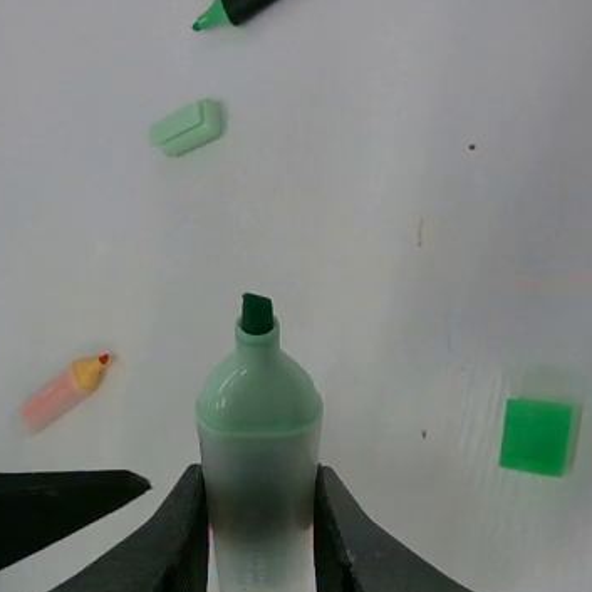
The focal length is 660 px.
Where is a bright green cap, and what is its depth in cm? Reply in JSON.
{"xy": [537, 436], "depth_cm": 27.7}
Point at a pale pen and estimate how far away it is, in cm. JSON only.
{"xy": [260, 420], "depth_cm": 11.7}
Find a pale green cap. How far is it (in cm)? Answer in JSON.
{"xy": [186, 124], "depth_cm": 38.6}
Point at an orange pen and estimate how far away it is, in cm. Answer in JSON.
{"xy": [64, 391], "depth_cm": 43.8}
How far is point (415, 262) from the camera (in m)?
0.318
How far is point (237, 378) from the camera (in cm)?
11.4
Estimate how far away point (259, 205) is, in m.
0.371
